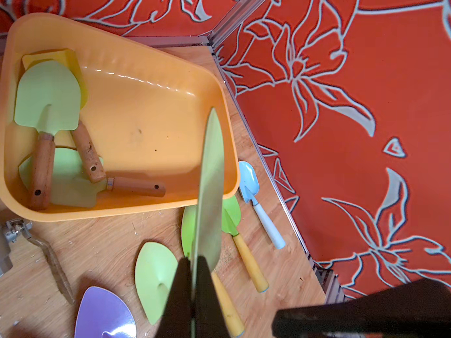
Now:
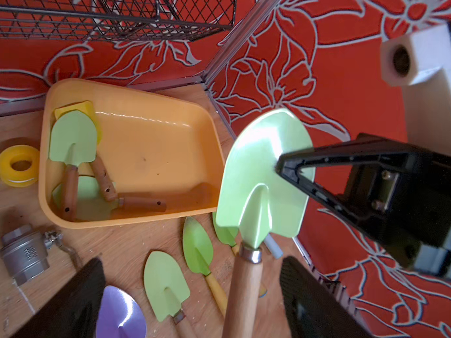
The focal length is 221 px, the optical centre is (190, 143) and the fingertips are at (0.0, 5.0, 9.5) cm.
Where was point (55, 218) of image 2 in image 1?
[18, 207]
